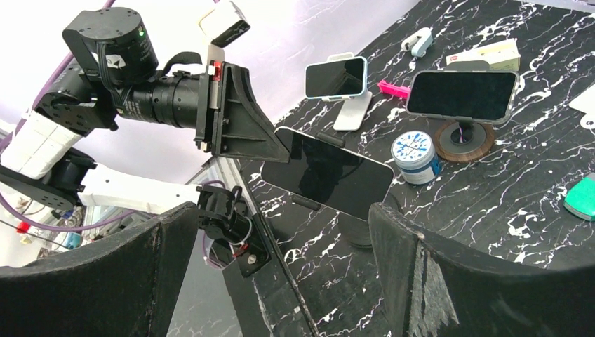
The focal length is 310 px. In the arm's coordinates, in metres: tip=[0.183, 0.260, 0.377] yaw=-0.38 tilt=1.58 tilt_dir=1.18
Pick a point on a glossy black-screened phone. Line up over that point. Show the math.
Glossy black-screened phone: pixel (337, 178)
Spot straight below the gripper: below the image
Offset right in the image ≈ -0.030 m
Offset up in the image ≈ 0.144 m
Image right, in the arm's axes = (cos(yaw), sin(yaw)) = (cos(-0.38), sin(-0.38)) = (0.929, -0.371)
Image up, in the arm's axes = (-sin(yaw), cos(yaw)) = (0.371, 0.929)
Move = offset right × image right + offset up × image up = -0.030 × (0.929, -0.371) + 0.144 × (0.371, 0.929) = (0.026, 0.145) m
Target = tip + move = (0.183, 0.260) + (0.026, 0.145) = (0.209, 0.405) m
Distance to move = √(0.026² + 0.145²) = 0.147 m
Lined up already (within 0.02 m)? 0.147 ≥ 0.02, so no
